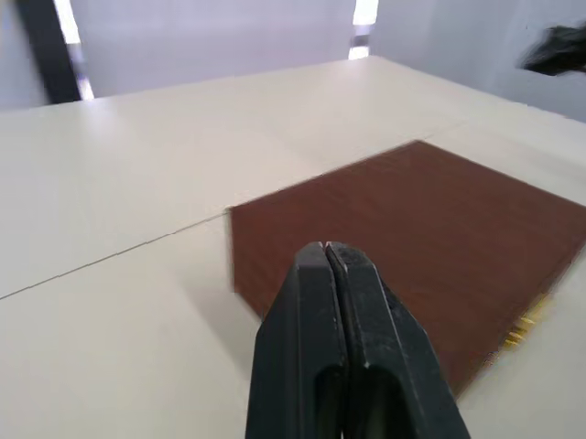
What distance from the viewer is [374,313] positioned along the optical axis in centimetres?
6.5

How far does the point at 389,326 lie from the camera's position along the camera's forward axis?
0.205 ft

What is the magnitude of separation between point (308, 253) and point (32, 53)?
868mm

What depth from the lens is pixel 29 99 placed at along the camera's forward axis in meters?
0.73

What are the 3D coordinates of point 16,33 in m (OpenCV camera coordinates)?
(-0.527, -0.351, 0.666)

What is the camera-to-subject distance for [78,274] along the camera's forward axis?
317 millimetres

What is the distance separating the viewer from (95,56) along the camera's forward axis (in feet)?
2.54

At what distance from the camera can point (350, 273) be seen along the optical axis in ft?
0.24

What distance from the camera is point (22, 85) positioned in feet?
2.33

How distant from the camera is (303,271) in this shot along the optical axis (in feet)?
0.24

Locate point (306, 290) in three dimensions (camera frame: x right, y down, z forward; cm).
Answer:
(0.2, 1.3, 6.9)

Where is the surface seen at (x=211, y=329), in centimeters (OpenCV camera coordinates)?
(-6.3, 8.1, 26.4)

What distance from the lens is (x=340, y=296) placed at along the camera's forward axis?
7.0 centimetres

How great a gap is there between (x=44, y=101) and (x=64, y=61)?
0.10 meters
